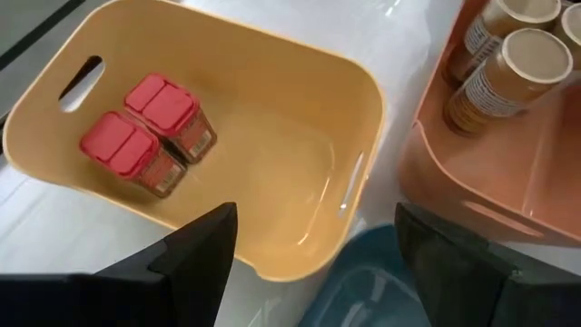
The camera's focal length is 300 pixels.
(1) one word, left or right: which side of the tan-lidded jar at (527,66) is the red boxy tin at (160,103) on in the picture? Return JSON.
Solution: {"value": "left"}
(2) Can you confirm whether the tan-lidded jar is wider than 2.7 cm? Return JSON.
Solution: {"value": true}
(3) Is the red boxy tin at (160,103) narrow enough to fit between fingers with a 8.3 cm opening? Return JSON.
Solution: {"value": true}
